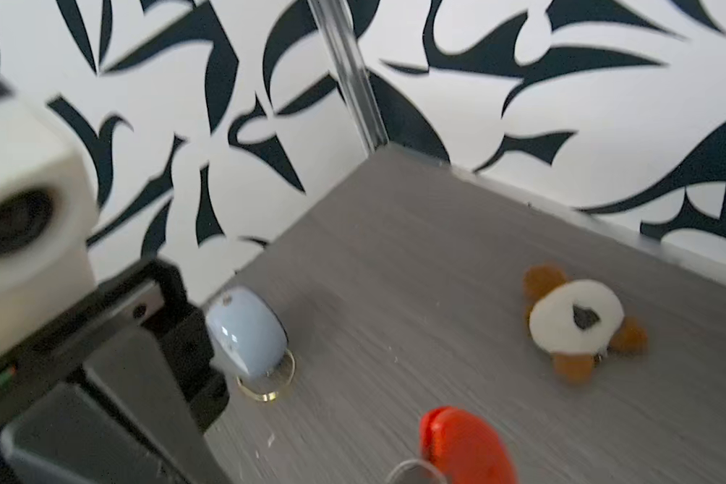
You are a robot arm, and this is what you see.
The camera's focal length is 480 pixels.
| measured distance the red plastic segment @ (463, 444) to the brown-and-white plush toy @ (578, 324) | 0.283 meters. |
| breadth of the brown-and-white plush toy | 0.076 meters. |
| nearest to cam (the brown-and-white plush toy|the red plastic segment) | The red plastic segment. |
